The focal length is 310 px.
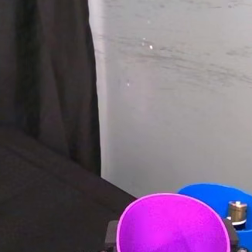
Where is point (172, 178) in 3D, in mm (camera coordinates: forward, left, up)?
(859, -134, -149)

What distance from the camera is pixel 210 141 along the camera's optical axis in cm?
72.3

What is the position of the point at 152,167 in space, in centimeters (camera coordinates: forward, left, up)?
(90.5, -8.0, -12.4)

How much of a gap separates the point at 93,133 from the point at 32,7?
38.6 centimetres

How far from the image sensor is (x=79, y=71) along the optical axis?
2.848 feet

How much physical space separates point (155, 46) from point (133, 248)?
651mm

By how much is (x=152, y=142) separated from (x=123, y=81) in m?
0.19

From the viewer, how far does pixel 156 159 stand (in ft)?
2.90

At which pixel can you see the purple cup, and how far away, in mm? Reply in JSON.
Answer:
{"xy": [172, 243], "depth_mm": 166}

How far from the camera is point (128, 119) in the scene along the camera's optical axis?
91.7 centimetres

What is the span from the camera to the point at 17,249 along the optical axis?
0.42 meters

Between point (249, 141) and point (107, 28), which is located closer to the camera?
point (249, 141)

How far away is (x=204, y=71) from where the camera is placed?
0.67 m

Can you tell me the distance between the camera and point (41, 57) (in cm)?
82.9

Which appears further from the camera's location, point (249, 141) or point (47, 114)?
point (47, 114)

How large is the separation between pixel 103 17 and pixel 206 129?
42.2cm

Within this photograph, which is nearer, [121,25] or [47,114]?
[121,25]

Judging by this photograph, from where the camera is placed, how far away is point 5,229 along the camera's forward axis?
45.6cm
